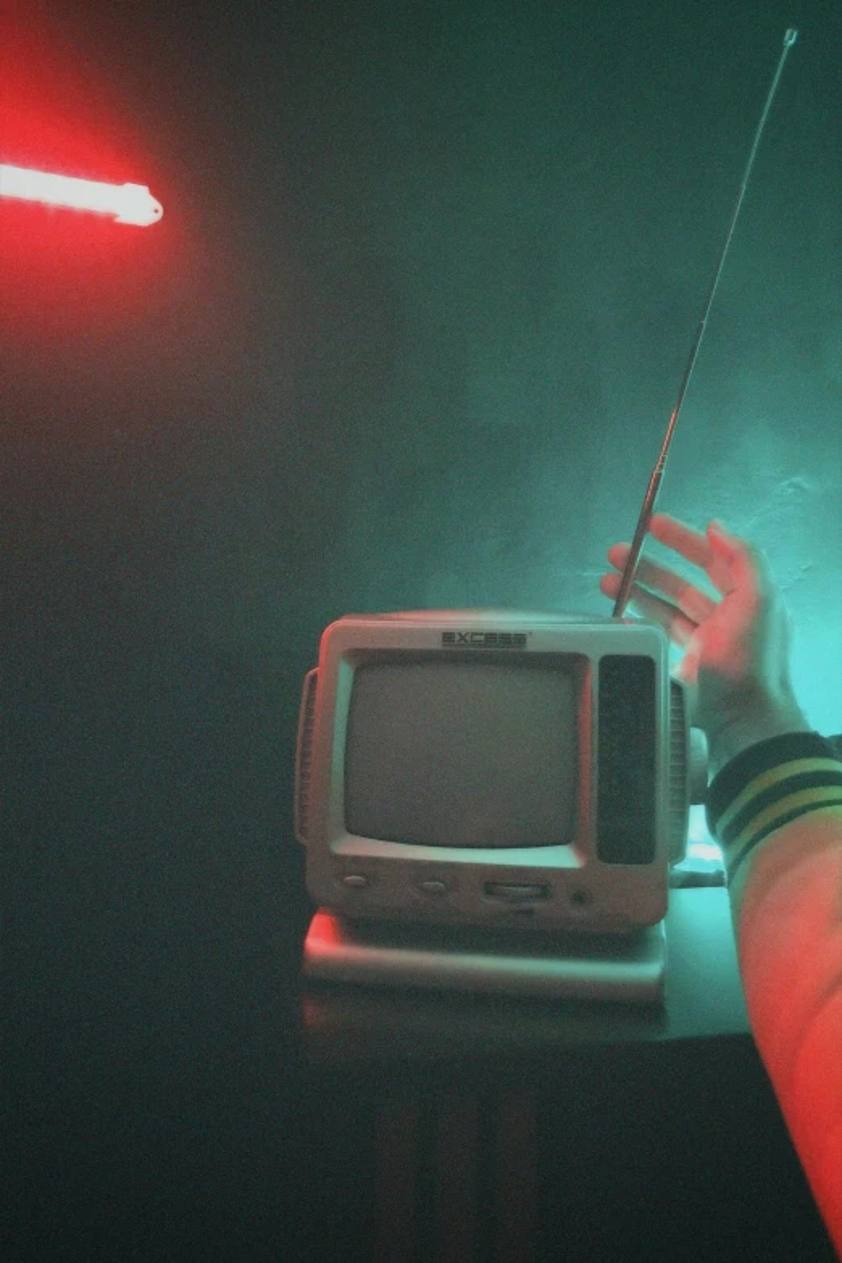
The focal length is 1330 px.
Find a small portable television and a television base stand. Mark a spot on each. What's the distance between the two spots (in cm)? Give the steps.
Small portable television: at (492, 800), depth ~ 57.9 cm
Television base stand: at (487, 960), depth ~ 58.3 cm
Gap in the image plane ~ 7.0 cm
Depth gap = 58.3 - 57.9 = 0.4 cm
Distance = sqrt(gap in the image plane**2 + depth gap**2) = sqrt(7.0**2 + 0.4**2) = 7.0 cm
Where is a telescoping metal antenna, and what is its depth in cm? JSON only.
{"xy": [694, 347], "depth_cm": 67.4}
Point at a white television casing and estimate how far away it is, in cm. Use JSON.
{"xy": [502, 871], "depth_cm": 57.3}
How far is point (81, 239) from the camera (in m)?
0.742
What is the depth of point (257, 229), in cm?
76.1
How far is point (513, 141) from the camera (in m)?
0.780
